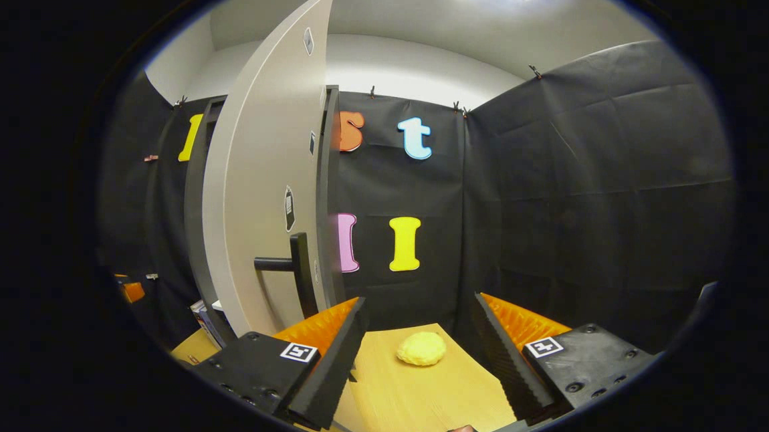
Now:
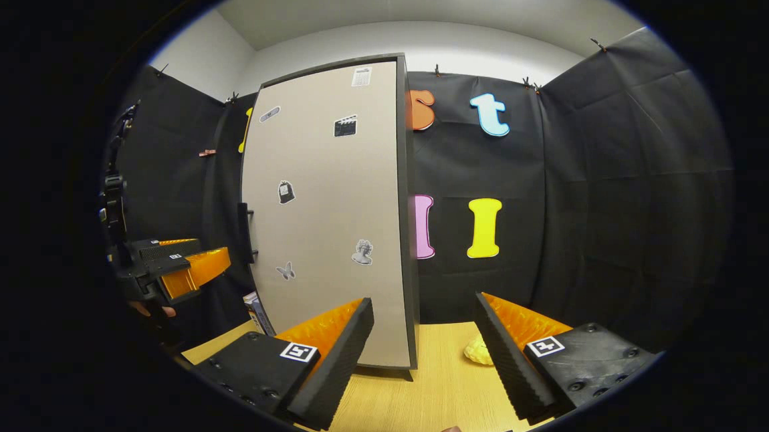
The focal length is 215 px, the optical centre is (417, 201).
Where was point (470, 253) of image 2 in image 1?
[392, 266]
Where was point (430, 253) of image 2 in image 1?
[354, 266]
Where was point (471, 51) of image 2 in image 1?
[411, 74]
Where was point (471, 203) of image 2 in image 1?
[392, 221]
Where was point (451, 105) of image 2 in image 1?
[379, 128]
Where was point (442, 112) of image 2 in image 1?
[370, 135]
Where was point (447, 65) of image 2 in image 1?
[383, 87]
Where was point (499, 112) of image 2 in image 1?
[424, 136]
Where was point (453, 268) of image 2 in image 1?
[376, 280]
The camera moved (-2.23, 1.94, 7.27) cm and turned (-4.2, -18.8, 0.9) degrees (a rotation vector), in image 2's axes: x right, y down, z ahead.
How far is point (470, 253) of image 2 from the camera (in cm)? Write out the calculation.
Match in image 1: (392, 266)
Lens distortion: too large to triangulate
Estimated depth ≈ 81.5 cm
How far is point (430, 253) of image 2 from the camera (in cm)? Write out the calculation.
Match in image 1: (354, 266)
Lens distortion: too large to triangulate
Estimated depth ≈ 80.8 cm
